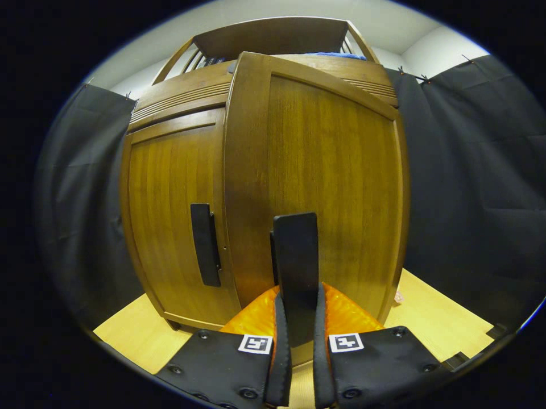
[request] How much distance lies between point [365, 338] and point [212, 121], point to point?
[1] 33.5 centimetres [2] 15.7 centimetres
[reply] 1
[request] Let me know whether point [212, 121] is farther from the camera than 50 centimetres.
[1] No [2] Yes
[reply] 1
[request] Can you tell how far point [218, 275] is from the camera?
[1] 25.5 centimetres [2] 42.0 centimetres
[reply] 1
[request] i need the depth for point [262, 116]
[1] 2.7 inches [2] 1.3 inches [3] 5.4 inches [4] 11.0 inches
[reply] 3
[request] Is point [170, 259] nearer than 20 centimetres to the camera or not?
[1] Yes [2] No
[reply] 2
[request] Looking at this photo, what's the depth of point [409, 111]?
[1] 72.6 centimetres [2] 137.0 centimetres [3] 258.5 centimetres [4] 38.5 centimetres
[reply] 1
